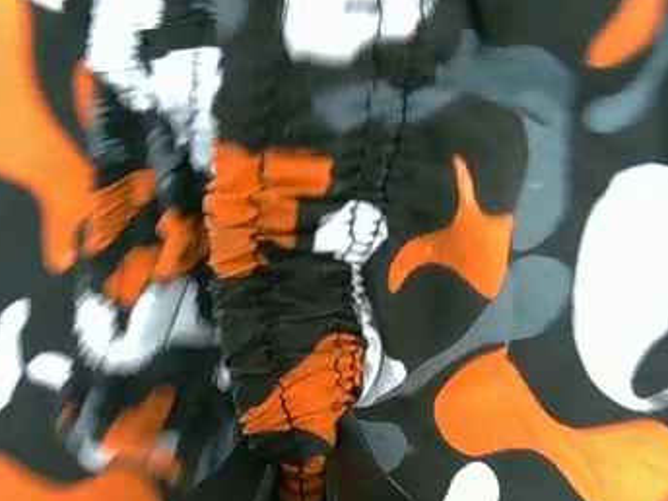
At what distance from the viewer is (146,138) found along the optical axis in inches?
5.55

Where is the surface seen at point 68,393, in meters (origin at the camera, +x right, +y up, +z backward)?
(-0.056, -0.030, -0.158)

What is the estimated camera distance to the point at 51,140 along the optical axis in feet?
0.510

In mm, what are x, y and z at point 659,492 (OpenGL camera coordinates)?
(71, -53, -159)

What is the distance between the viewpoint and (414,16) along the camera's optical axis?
0.123 meters

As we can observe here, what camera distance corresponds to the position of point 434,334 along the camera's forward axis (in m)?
0.150

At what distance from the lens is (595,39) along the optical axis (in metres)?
0.143

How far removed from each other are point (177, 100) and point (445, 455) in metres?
0.088

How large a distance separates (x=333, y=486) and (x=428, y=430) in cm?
5.8

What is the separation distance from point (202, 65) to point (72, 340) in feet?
0.212

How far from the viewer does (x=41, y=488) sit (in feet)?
0.539

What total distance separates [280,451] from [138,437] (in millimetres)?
52

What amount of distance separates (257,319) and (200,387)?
1.28 inches

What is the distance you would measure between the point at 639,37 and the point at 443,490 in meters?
0.096

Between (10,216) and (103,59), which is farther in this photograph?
(10,216)

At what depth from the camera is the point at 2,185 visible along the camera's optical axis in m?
0.163

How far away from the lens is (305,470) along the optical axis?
11.4cm

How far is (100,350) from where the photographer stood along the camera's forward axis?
0.501 ft

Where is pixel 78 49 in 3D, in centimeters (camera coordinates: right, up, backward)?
(-4.8, 3.7, -14.7)

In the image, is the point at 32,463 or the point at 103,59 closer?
the point at 103,59

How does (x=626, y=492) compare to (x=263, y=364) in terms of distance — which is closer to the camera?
(x=263, y=364)
